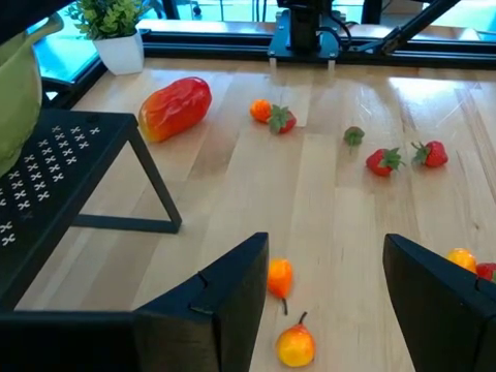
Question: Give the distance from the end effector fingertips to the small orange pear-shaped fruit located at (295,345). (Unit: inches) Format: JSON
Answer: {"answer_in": 7.4}

